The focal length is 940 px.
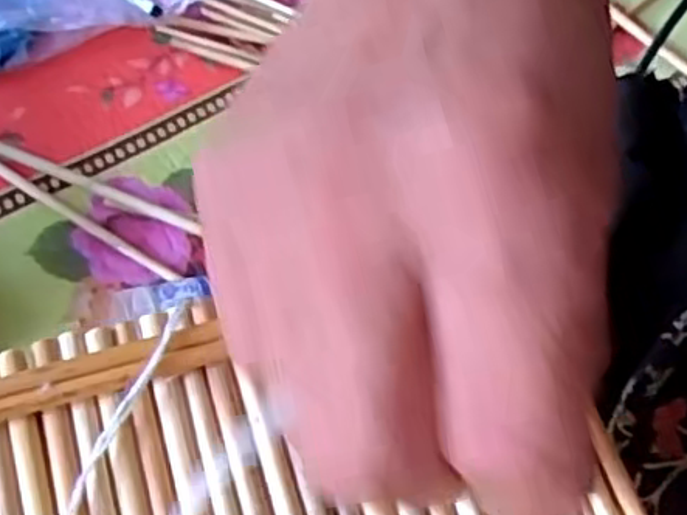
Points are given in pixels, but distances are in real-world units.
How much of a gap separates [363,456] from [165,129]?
65.8cm

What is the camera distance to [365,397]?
15.1 centimetres

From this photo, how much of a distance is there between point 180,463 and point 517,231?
99mm

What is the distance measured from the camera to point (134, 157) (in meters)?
0.76

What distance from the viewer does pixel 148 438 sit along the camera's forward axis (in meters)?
0.20

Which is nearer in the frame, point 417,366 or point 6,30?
point 417,366

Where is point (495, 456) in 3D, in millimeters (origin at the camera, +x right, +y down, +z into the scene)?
(24, 31, 152)

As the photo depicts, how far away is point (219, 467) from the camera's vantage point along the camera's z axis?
204 millimetres

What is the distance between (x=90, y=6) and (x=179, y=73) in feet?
0.32

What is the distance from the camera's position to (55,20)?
2.421 feet

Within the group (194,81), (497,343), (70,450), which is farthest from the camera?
(194,81)

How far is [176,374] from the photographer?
208 millimetres

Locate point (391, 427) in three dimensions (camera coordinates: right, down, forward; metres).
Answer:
(0.007, 0.027, 0.152)

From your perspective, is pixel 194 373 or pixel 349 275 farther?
pixel 194 373

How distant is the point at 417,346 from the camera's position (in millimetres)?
150

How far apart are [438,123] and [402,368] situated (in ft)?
0.13

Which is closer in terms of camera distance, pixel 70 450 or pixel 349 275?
pixel 349 275

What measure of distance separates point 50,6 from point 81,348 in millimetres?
611

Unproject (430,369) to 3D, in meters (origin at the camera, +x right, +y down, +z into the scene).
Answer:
(0.013, 0.017, 0.151)

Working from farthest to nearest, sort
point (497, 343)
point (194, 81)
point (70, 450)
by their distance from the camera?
point (194, 81) > point (70, 450) > point (497, 343)

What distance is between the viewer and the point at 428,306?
14.8 cm

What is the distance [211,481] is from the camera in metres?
0.20

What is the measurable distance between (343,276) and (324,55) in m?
0.04
